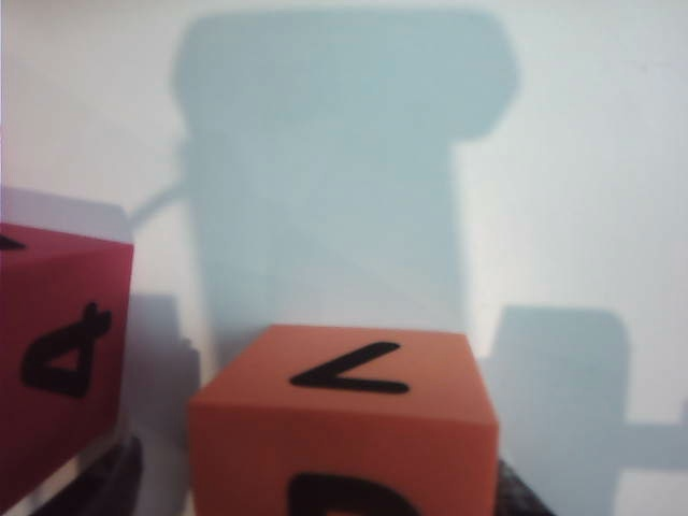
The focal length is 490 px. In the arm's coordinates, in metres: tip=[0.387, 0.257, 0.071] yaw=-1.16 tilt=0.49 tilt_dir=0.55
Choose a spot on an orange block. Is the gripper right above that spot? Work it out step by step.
Orange block: pixel (344, 420)
Going straight down, the gripper lands at: (304, 446)
Error right in the picture ≈ 0.010 m
Error up in the picture ≈ 0.014 m
Picture right, in the arm's axes = (cos(yaw), sin(yaw)) = (cos(-1.16), sin(-1.16)) = (0.399, -0.917)
Picture up, in the arm's axes = (-sin(yaw), cos(yaw)) = (0.917, 0.399)
Move = error right × picture right + error up × picture up = 0.010 × (0.399, -0.917) + 0.014 × (0.917, 0.399) = (0.017, -0.004) m
Goal = tip + move = (0.387, 0.257) + (0.017, -0.004) = (0.404, 0.253) m
Distance to move = √(0.017² + (-0.004)²) = 0.017 m
Lined up (within 0.02 m)? 0.017 < 0.02, so yes
